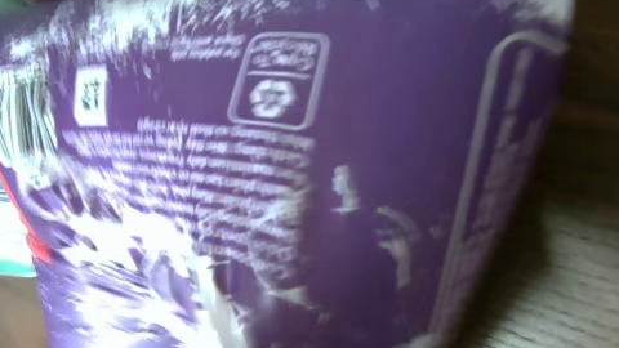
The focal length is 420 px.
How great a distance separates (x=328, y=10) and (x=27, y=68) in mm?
75

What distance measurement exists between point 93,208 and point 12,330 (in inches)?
11.60

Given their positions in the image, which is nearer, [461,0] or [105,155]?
[461,0]

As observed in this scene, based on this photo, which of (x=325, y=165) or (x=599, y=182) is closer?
(x=325, y=165)

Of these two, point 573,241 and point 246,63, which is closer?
point 246,63

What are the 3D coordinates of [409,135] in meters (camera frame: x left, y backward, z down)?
(-0.016, -0.066, -0.006)

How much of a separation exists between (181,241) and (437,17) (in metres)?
0.058

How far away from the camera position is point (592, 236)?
0.093 metres

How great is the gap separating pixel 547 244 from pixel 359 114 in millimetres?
64

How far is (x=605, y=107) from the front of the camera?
0.282ft

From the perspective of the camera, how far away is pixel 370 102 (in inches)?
2.59

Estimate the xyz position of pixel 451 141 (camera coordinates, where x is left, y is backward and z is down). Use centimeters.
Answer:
(-2.3, -6.8, -0.5)

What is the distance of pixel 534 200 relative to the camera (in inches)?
3.84

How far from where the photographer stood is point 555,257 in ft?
0.324

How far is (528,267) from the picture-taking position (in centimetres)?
10.3

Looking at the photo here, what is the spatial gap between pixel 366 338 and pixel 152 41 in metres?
0.068

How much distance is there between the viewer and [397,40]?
6.5cm

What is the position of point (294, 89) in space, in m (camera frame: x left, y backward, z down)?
(0.002, -0.067, -0.014)

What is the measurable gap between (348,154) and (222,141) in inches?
0.86

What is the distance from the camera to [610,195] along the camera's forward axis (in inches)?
3.52

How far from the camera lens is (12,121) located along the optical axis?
0.323 ft
